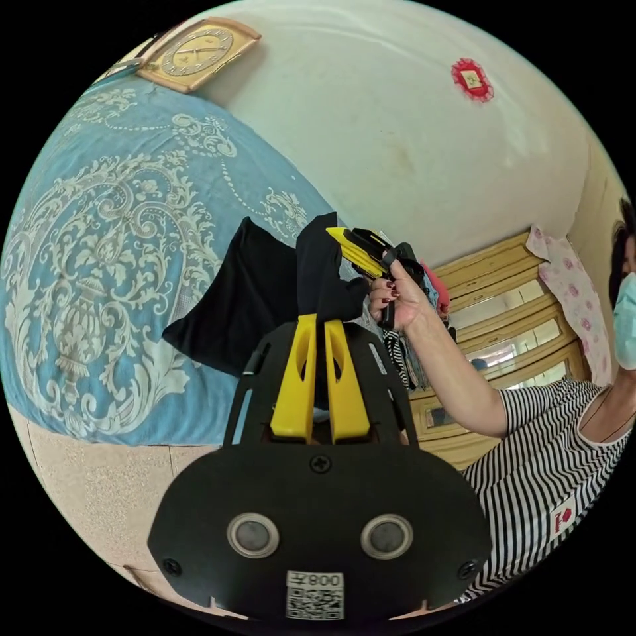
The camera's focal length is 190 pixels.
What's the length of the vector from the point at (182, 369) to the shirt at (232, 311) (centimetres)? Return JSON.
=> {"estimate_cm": 15.5}
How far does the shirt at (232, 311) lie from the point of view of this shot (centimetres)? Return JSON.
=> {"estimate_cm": 36.4}
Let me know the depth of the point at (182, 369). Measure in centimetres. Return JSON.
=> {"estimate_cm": 25.6}
